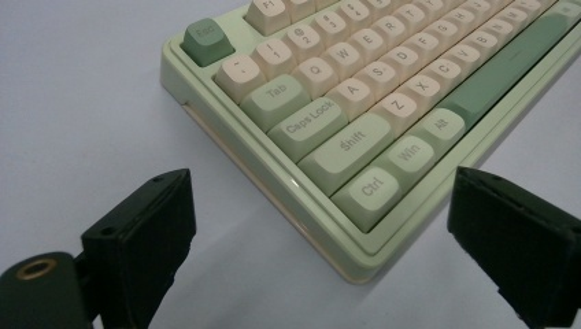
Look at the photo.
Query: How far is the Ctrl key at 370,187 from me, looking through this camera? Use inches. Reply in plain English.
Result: In this image, the depth of the Ctrl key at 370,187 is roughly 4.4 inches.
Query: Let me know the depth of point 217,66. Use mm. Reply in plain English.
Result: From the viewpoint of this photo, point 217,66 is 134 millimeters away.
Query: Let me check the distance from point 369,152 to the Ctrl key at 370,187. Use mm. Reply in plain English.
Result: A straight line from point 369,152 to the Ctrl key at 370,187 would be 15 millimeters long.
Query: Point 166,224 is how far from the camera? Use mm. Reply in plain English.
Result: Along the camera's viewing axis, point 166,224 is 74 millimeters out.
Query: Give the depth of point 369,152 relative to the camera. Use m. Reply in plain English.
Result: Seen from the camera, point 369,152 lies at a depth of 0.119 meters.
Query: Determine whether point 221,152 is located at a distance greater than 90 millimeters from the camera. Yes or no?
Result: yes
